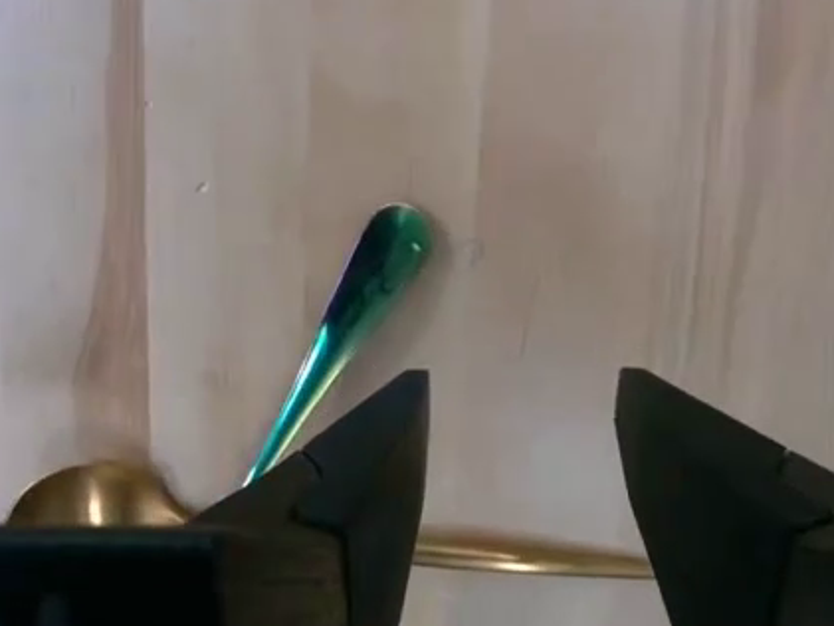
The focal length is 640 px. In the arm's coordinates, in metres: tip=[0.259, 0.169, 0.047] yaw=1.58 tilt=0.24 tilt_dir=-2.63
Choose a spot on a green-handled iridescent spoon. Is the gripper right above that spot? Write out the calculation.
Green-handled iridescent spoon: at (355, 308)
Going straight down, the gripper lands at: (539, 333)
Error right in the image ≈ -0.046 m
Error up in the image ≈ 0.007 m
Image right, in the arm's axes = (cos(yaw), sin(yaw)) = (cos(1.58), sin(1.58)) = (-0.009, 1.000)
Image up, in the arm's axes = (-sin(yaw), cos(yaw)) = (-1.000, -0.009)
Move = error right × image right + error up × image up = -0.046 × (-0.009, 1.000) + 0.007 × (-1.000, -0.009) = (-0.007, -0.046) m
New position = tip + move = (0.259, 0.169) + (-0.007, -0.046) = (0.252, 0.123) m
Distance to move = √((-0.007)² + (-0.046)²) = 0.047 m
Lined up (within 0.02 m)? 0.047 ≥ 0.02, so no
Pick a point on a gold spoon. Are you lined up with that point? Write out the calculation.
Gold spoon: at (96, 498)
Going straight down, the gripper lands at: (539, 333)
Error right in the image ≈ -0.120 m
Error up in the image ≈ -0.046 m
Image right, in the arm's axes = (cos(yaw), sin(yaw)) = (cos(1.58), sin(1.58)) = (-0.009, 1.000)
Image up, in the arm's axes = (-sin(yaw), cos(yaw)) = (-1.000, -0.009)
Move = error right × image right + error up × image up = -0.120 × (-0.009, 1.000) + (-0.046) × (-1.000, -0.009) = (0.047, -0.120) m
New position = tip + move = (0.259, 0.169) + (0.047, -0.120) = (0.306, 0.049) m
Distance to move = √(0.047² + (-0.120)²) = 0.129 m
Lined up (within 0.02 m)? 0.129 ≥ 0.02, so no
